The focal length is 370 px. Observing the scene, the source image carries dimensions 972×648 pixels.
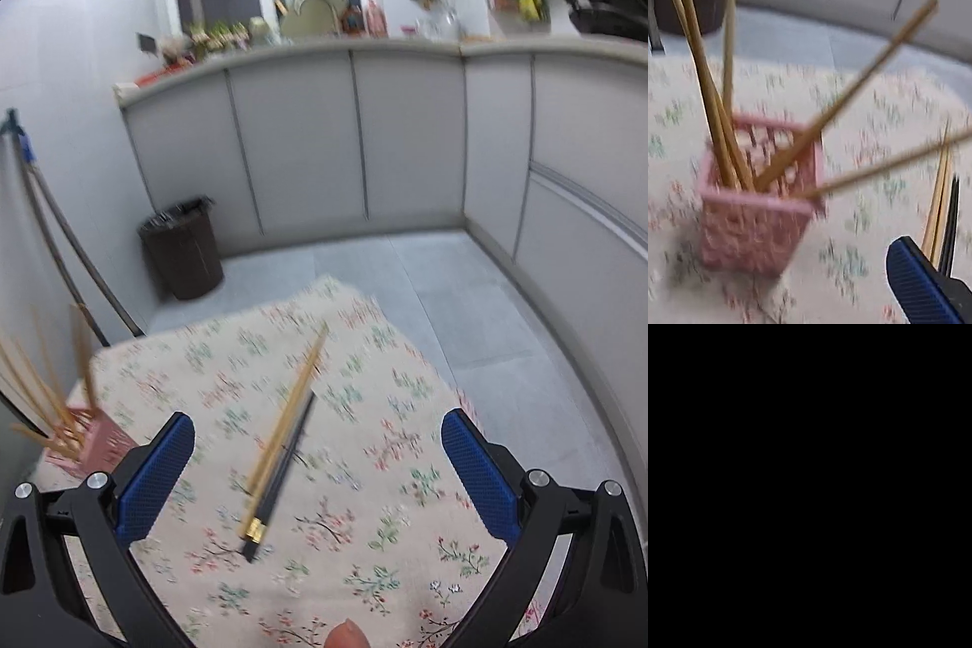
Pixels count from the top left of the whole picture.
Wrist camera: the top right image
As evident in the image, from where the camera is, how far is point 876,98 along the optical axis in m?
0.463

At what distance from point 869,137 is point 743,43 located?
687 mm

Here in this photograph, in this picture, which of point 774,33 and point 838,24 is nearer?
point 774,33

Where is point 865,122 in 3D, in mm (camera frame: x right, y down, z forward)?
(67, -46, 434)

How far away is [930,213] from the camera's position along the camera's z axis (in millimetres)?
376

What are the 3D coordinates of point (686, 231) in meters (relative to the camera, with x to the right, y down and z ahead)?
(-0.100, 0.058, 0.288)

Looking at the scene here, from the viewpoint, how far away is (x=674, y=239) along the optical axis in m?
0.280

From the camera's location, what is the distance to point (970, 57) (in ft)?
4.316

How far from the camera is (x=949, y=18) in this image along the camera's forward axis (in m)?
1.191

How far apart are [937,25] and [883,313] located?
117.5cm

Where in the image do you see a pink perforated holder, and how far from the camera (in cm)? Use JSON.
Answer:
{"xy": [759, 210], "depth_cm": 21.8}

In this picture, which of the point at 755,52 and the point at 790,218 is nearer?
the point at 790,218

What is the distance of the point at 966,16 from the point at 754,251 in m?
1.255

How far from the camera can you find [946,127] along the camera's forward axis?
478 millimetres

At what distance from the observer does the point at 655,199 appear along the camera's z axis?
299mm

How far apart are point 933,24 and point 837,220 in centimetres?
111.1

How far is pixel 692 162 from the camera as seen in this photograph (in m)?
0.336
